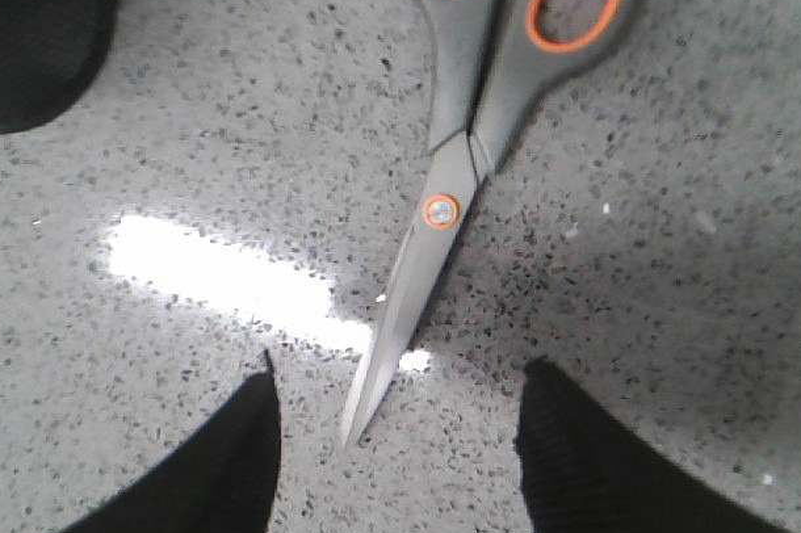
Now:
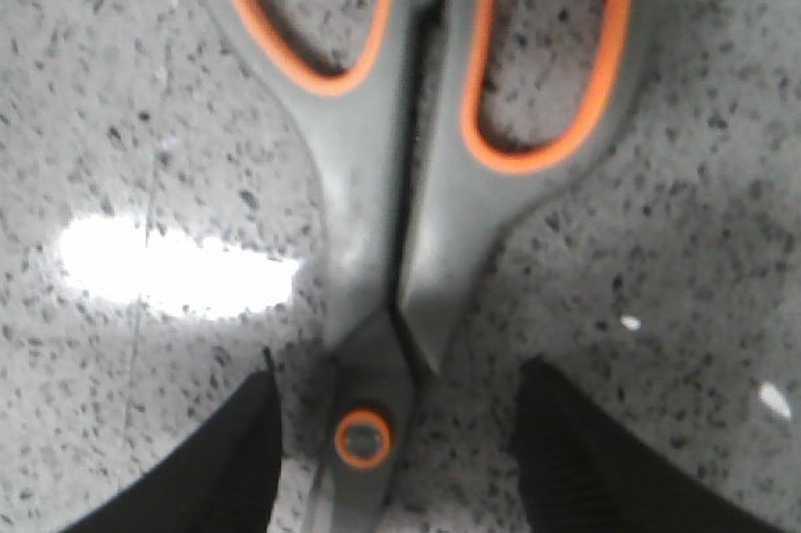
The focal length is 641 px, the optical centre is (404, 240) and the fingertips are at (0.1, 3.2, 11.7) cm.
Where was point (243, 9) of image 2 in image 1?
out of view
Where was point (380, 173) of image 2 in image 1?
[473, 43]
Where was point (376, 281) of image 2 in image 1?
[461, 112]
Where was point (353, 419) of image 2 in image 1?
[435, 199]
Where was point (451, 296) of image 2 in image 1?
[507, 124]
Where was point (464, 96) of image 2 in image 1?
[529, 4]
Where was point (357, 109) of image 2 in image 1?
[464, 6]
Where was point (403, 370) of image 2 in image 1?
[470, 172]
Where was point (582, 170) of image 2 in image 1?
[595, 53]
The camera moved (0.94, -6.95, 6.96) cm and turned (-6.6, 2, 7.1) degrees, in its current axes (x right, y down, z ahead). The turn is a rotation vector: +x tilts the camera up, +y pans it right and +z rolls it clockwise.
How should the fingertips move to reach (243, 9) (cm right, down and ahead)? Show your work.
Match in image 1: out of view, so can't triangulate
Depth ≈ 11.3 cm
Right of the camera = (x - centre x) · depth / focal length = (243 - 404) · 11.3 / 641 = -2.8 cm
Down from the camera = (y - centre y) · depth / focal length = (9 - 240) · 11.3 / 641 = -4.1 cm
From the fingertips = (right, down, depth) - fingertips = (-2.8, -4.1, 11.3) - (0.1, 3.2, 11.7) = (-2.9, -7.3, -0.4) cm
Between the fingers? no
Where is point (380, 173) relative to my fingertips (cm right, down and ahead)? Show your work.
Match in image 1: (473, 43)
Lens distortion: small
With the camera's turn undone = (473, 43) rotated by (6.6, -2, -7.1) degrees = (422, -46)
Shift in y = -46 - 173 = -219 px
Pixels from centre = -46 - 240 = -286 px
Depth = (focal length · move down - pixels from centre · move ahead) / shift = (641 · (-6.95) - (-286) · 6.96) / (-219) = (-4454.95 - (-1990.56)) / (-219) = -2464.39 / (-219) = 11.3 cm
Right of the camera = (x - centre x) · depth / focal length = (380 - 404) · 11.3 / 641 = -0.4 cm
Down from the camera = (y - centre y) · depth / focal length = (173 - 240) · 11.3 / 641 = -1.2 cm
From the fingertips = (right, down, depth) - fingertips = (-0.4, -1.2, 11.3) - (0.1, 3.2, 11.7) = (-0.5, -4.4, -0.4) cm
Between the fingers? no
